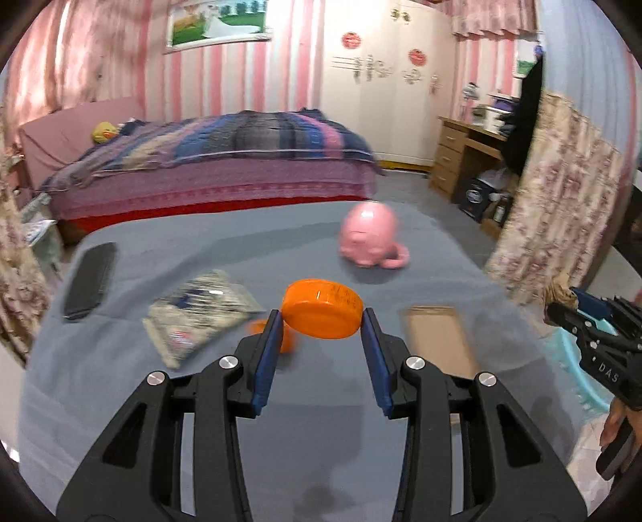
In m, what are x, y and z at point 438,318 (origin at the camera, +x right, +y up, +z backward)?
(0.144, -0.076, -0.272)

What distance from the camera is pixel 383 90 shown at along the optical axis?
2.119m

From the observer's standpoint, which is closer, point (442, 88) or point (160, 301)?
point (160, 301)

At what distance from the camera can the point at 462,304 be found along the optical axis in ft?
0.952

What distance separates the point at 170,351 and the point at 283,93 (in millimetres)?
3087

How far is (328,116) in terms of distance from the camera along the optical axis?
222.8 cm

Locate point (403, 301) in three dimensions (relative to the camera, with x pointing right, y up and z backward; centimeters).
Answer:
(10.3, -5.7, -29.4)

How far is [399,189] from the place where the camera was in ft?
6.939

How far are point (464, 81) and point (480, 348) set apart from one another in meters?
3.079

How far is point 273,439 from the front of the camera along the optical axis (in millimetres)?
158

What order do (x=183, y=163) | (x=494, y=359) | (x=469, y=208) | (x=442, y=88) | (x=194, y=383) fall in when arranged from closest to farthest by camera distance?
1. (x=194, y=383)
2. (x=494, y=359)
3. (x=183, y=163)
4. (x=469, y=208)
5. (x=442, y=88)

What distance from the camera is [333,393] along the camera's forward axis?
0.197 meters

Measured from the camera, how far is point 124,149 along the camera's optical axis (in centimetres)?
107.3

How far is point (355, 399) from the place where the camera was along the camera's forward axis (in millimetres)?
192

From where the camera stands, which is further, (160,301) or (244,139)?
(244,139)

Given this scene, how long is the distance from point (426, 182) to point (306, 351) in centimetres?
260.7

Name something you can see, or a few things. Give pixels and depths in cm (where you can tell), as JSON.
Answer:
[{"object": "round orange lid", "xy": [321, 309], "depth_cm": 10.5}, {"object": "tan phone case", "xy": [438, 336], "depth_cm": 24.9}, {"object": "grey-blue table", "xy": [140, 475]}, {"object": "black phone", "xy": [90, 281]}, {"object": "brown wad", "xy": [559, 290]}]

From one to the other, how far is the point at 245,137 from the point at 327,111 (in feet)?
4.881
